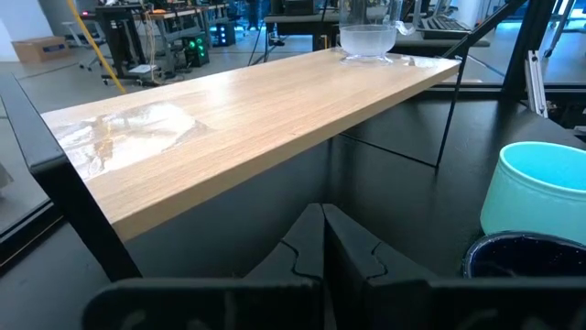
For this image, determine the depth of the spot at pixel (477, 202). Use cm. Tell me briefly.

Roughly 34.9 cm.

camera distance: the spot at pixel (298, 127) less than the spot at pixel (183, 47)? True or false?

true

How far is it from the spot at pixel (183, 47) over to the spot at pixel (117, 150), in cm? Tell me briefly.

Around 451.3 cm.

